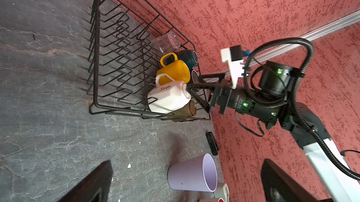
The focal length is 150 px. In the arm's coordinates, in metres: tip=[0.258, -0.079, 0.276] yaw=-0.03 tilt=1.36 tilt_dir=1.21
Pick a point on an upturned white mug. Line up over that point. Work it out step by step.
Upturned white mug: at (170, 99)
Where the gripper would land: (18, 201)
Error right in the picture ≈ 0.175 m
Error up in the picture ≈ 0.218 m
Picture right, in the arm's axes = (cos(yaw), sin(yaw)) = (cos(-0.03), sin(-0.03)) = (1.000, -0.030)
Picture up, in the arm's axes = (-sin(yaw), cos(yaw)) = (0.030, 1.000)
Move = error right × picture right + error up × picture up = 0.175 × (1.000, -0.030) + 0.218 × (0.030, 1.000) = (0.182, 0.213) m
Goal = tip + move = (0.258, -0.079) + (0.182, 0.213) = (0.440, 0.134) m
Length of the move = √(0.182² + 0.213²) = 0.280 m
Already lined up (within 0.02 m)? 0.280 ≥ 0.02, so no
